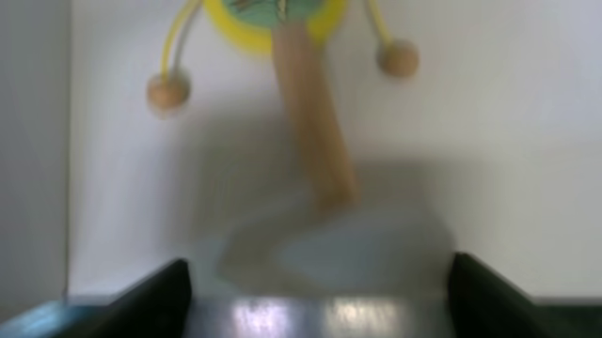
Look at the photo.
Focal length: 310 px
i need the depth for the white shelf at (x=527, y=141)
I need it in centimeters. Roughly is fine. ~11 centimeters
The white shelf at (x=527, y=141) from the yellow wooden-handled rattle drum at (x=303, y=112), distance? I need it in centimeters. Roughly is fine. ~8 centimeters
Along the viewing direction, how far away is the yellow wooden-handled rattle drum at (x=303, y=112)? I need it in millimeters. ~104 millimeters
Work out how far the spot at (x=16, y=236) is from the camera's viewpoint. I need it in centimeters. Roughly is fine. ~9 centimeters
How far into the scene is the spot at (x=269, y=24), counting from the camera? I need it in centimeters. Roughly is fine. ~11 centimeters
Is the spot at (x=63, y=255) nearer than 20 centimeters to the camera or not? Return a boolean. true
